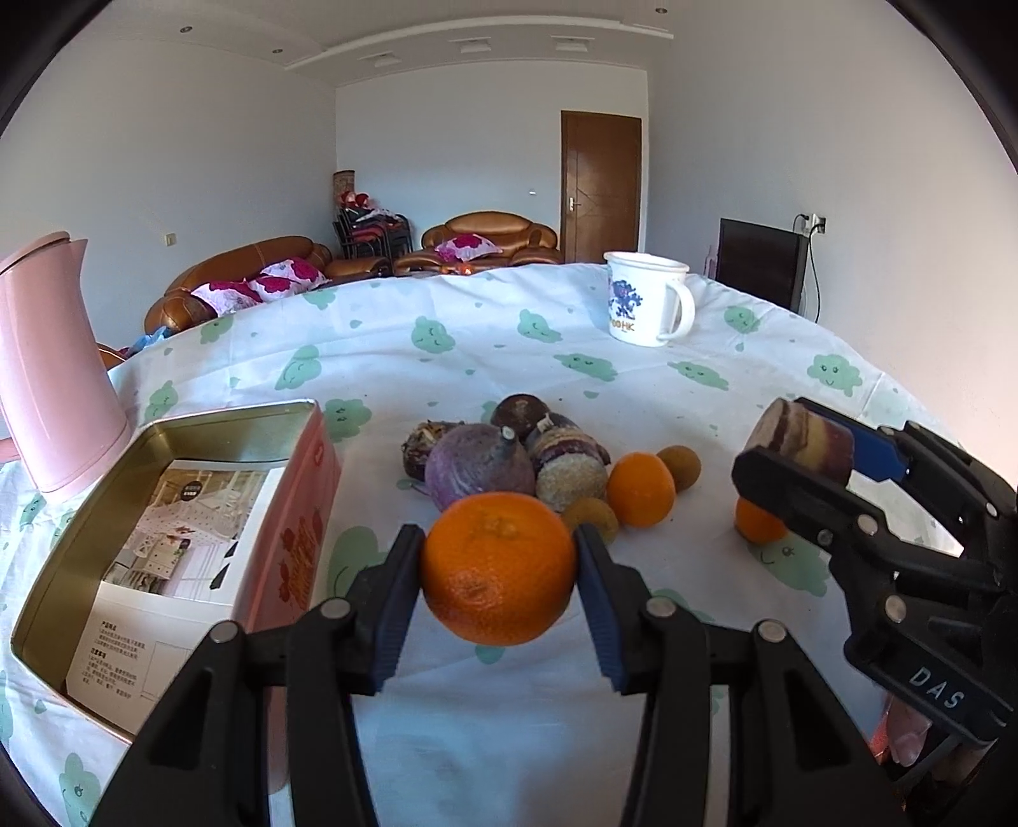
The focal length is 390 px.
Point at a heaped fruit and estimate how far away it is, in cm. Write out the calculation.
Pixel: (509, 458)
Edge pixels: (424, 470), (528, 454)
Size in the image = √((528 - 424)² + (470 - 454)²) = 105 px
Real size ≈ 4.8 cm
Depth = focal length · real size / size in the image = 390 · 4.8 / 105 = 17.8 cm
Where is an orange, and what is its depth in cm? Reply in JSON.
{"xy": [498, 567], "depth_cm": 9.5}
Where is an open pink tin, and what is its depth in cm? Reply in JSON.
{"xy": [305, 509], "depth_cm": 16.6}
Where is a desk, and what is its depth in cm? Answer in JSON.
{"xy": [572, 317], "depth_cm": 45.7}
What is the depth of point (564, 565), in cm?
9.9
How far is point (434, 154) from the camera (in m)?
3.42
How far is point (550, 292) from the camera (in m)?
0.46
